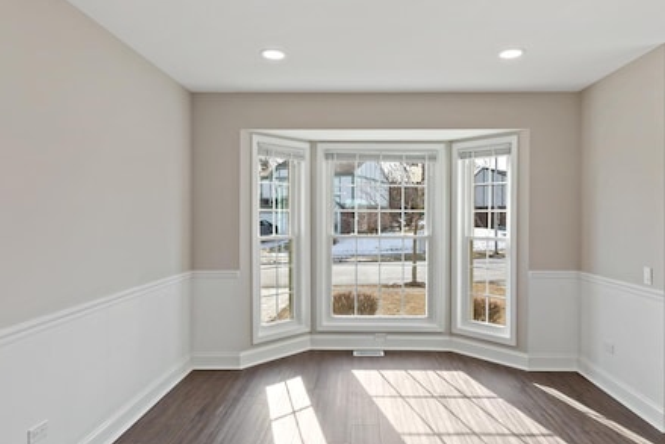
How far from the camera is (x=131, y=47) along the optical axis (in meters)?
3.15

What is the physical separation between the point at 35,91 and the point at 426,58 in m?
2.35

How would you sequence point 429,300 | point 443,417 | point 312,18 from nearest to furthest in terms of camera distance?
point 312,18, point 443,417, point 429,300

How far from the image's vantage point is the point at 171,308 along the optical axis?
3851 millimetres

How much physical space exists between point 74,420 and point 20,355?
631 millimetres

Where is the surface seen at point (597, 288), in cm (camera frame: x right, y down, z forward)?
(222, 55, 382)

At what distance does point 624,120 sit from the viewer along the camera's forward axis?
3.42 meters

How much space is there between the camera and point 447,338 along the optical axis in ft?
15.5

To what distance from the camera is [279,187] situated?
464 centimetres

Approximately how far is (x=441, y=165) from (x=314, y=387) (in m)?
2.50

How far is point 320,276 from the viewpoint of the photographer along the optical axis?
4859 millimetres

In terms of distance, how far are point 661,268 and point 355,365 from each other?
2.53m

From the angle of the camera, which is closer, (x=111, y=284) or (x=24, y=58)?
(x=24, y=58)

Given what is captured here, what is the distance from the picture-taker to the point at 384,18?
2.63 meters

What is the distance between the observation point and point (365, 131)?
4265 mm

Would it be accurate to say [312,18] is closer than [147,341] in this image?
Yes

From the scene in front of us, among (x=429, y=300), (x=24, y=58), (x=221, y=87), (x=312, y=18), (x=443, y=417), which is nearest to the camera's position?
(x=24, y=58)

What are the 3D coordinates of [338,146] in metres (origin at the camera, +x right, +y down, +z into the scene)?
(0.07, -0.78, 4.79)

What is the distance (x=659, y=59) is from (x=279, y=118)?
2.91 metres

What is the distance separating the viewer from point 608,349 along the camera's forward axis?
12.0ft

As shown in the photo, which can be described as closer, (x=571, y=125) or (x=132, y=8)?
(x=132, y=8)

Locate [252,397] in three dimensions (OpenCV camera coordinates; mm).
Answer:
(-606, 1336, 3594)

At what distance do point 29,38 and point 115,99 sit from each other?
76 centimetres
